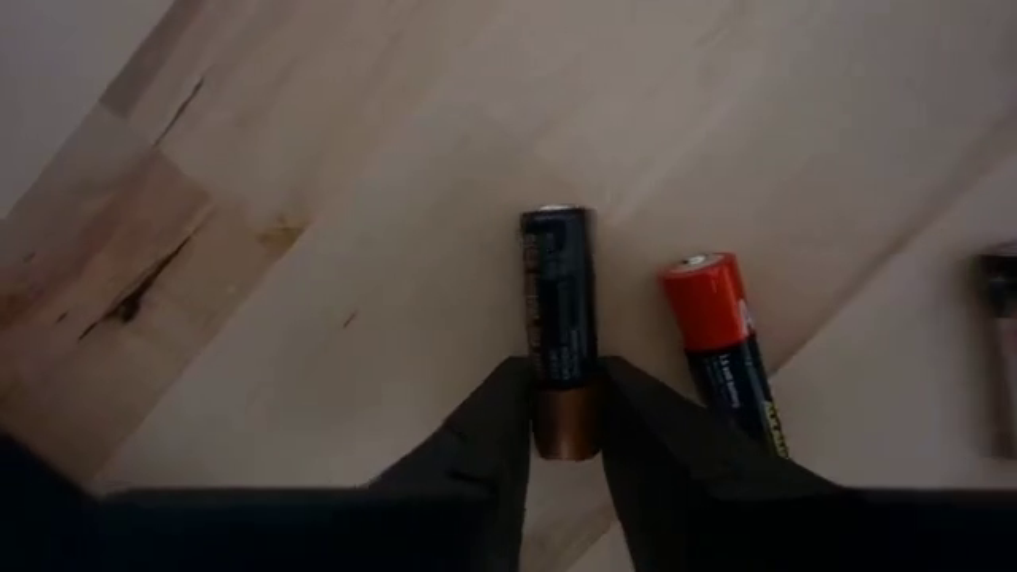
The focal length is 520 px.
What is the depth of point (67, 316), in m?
0.107
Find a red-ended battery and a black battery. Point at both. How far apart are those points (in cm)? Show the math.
Red-ended battery: at (719, 340), depth ≈ 9.7 cm
Black battery: at (556, 294), depth ≈ 9.6 cm
Gap in the image plane ≈ 3.2 cm
Depth gap = 9.7 - 9.6 = 0.1 cm
Distance = sqrt(gap in the image plane^2 + depth gap^2) = sqrt(3.2^2 + 0.1^2) = 3.2 cm
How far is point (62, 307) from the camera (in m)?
0.107
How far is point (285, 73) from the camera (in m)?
0.100
